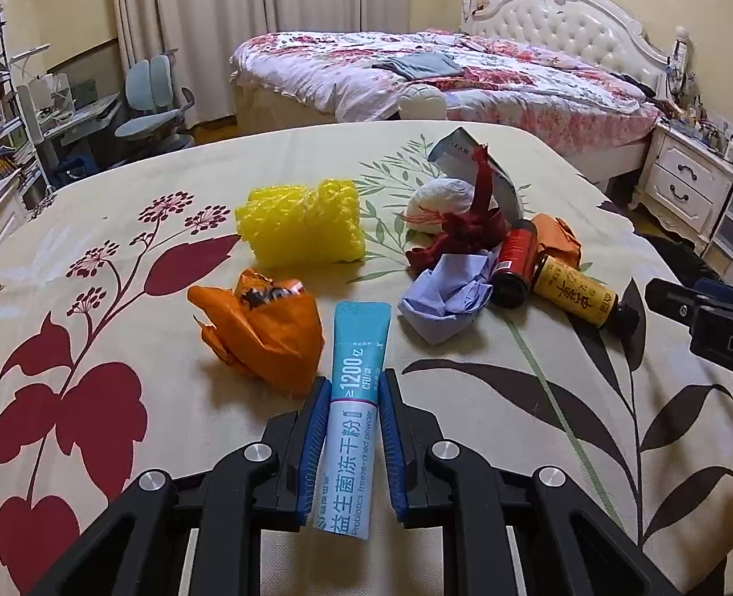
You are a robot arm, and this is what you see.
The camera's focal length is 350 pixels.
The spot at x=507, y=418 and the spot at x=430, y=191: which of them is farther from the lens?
spot at x=430, y=191
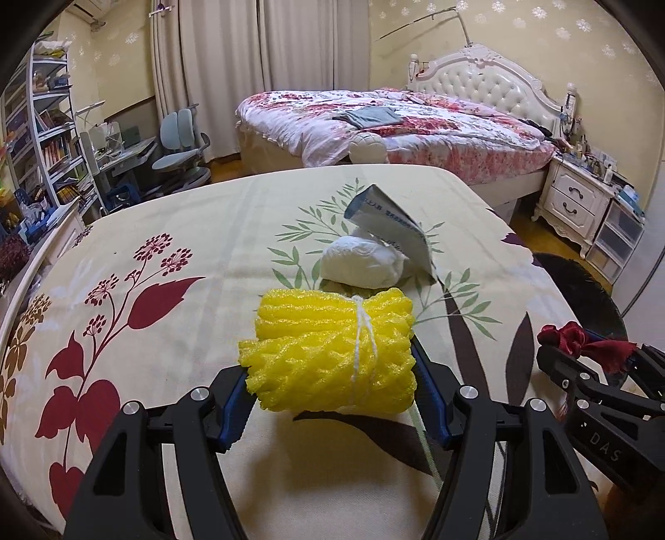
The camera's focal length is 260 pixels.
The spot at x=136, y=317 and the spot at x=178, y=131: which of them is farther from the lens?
spot at x=178, y=131
